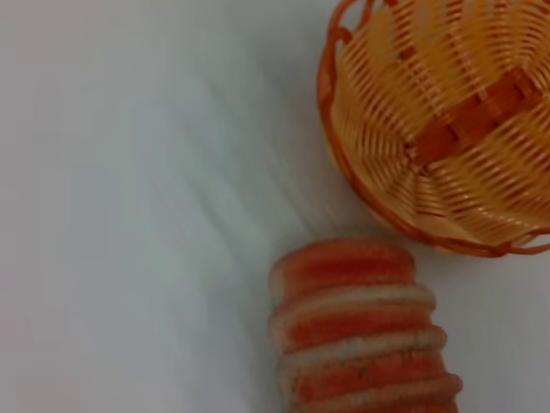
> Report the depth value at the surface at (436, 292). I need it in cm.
Roughly 24.5 centimeters.
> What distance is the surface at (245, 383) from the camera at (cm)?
21.7 centimeters from the camera.
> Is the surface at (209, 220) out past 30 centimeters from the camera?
no
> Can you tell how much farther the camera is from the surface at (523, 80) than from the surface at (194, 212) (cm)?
I'd say 4.0 centimeters.
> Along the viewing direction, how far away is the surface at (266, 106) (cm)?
The surface at (266, 106) sits about 25.8 centimeters away.
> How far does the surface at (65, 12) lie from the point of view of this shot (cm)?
25.0 centimeters, roughly.
